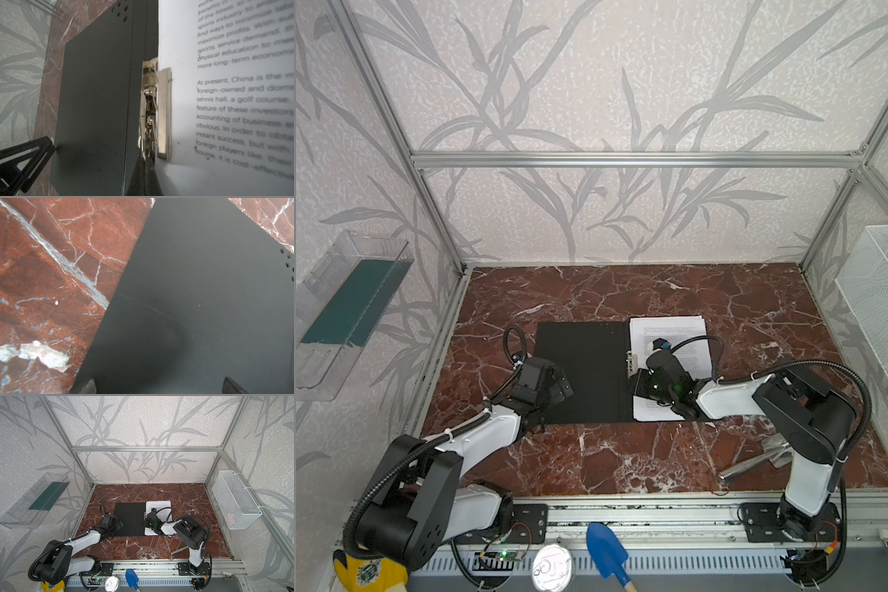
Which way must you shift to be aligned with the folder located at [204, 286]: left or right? right
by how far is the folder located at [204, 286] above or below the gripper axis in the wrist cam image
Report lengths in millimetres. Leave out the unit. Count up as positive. 47
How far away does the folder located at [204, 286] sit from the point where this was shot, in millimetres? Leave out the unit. 142
